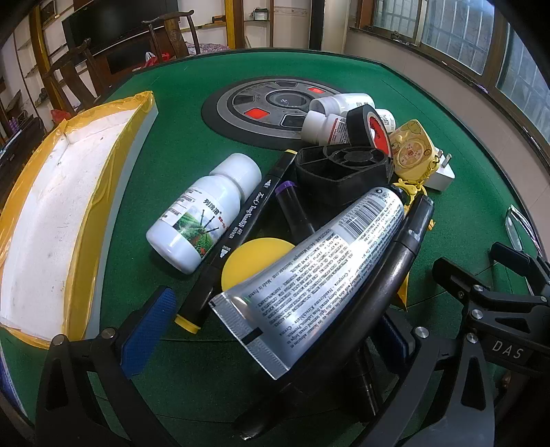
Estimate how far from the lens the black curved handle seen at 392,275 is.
6.9 centimeters
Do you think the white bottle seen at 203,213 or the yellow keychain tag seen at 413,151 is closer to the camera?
the white bottle
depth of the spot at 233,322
6.5 centimeters
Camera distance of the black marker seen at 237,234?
11.4 centimeters
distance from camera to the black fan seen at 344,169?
10.8 centimeters
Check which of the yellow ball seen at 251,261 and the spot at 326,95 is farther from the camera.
the spot at 326,95
